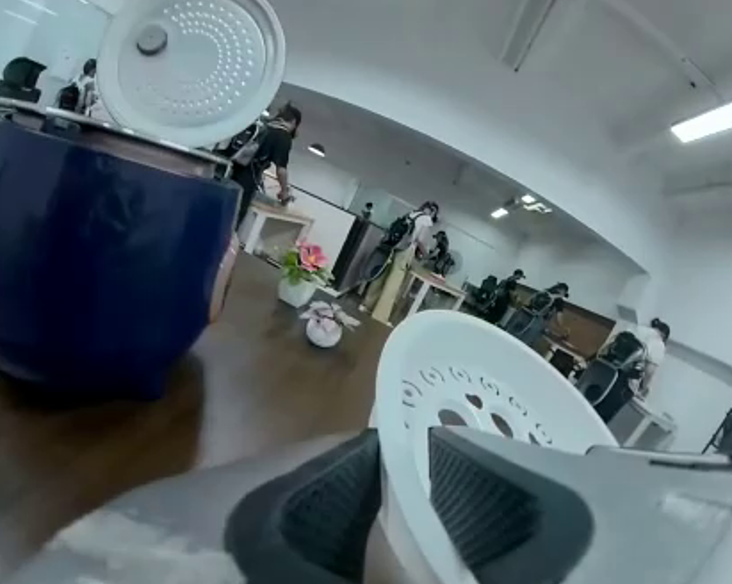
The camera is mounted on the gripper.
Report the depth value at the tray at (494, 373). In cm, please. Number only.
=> 17.1
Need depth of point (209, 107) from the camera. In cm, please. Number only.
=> 31.3
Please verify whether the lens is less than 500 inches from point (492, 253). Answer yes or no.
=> Yes
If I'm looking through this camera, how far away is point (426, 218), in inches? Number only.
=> 110.5
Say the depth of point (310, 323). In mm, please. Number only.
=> 456
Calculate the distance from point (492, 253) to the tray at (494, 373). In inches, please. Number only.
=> 226.8
